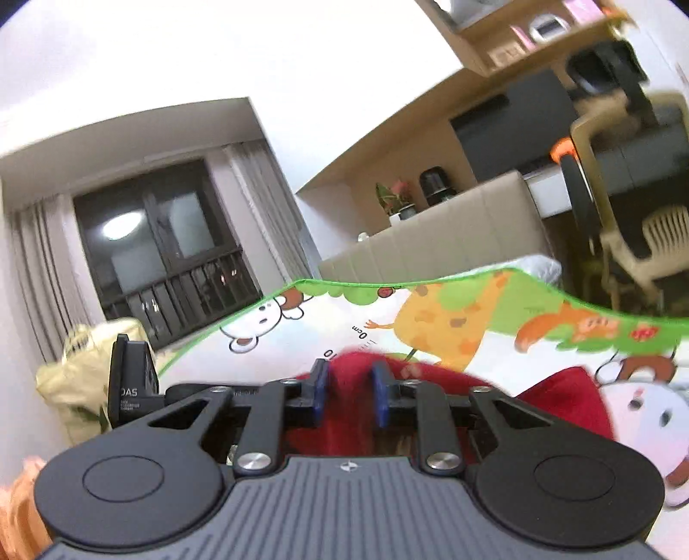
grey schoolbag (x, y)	No grey schoolbag visible.
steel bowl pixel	Steel bowl not found.
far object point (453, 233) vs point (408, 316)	Point (453, 233).
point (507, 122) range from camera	1.34 metres.
